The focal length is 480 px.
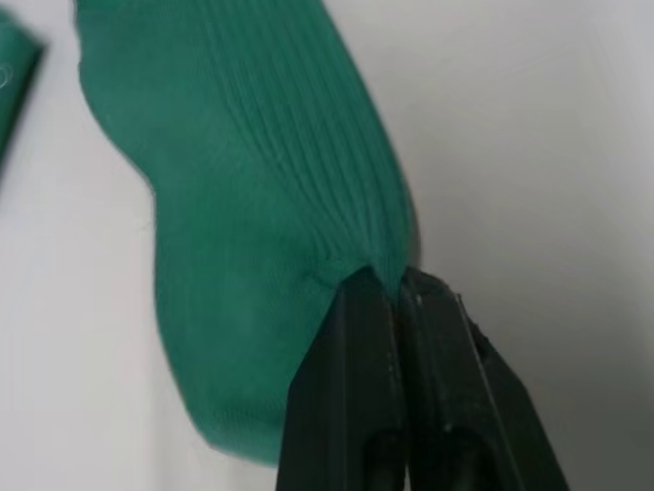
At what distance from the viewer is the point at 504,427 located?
2.35 inches

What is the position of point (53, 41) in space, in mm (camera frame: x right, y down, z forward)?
(-132, -99, 231)

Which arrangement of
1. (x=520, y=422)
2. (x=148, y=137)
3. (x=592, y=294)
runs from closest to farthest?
(x=520, y=422), (x=592, y=294), (x=148, y=137)

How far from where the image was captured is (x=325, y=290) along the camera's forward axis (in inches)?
3.72

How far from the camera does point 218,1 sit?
0.396ft

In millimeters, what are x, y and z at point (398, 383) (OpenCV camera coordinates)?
(9, 18, 63)

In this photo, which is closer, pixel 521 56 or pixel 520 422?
pixel 520 422

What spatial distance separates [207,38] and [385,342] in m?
0.093

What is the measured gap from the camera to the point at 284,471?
0.059 meters

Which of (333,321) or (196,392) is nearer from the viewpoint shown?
(333,321)

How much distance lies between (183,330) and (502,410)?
8.1 cm

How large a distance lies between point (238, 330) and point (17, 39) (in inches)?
8.11

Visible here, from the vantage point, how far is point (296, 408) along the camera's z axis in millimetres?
65

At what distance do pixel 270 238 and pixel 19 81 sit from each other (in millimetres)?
199

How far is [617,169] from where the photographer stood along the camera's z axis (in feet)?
0.294

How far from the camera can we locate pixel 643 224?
0.282 feet

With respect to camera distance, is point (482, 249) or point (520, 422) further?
point (482, 249)

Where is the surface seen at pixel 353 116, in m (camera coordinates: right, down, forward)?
(0.005, -0.027, 0.098)

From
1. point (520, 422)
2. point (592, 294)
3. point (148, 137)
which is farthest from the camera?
point (148, 137)

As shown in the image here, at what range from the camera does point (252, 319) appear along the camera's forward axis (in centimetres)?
10.3

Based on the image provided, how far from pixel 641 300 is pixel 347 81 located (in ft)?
0.234

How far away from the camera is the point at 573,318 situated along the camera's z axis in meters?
0.088

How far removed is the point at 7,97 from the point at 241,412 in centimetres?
20.9
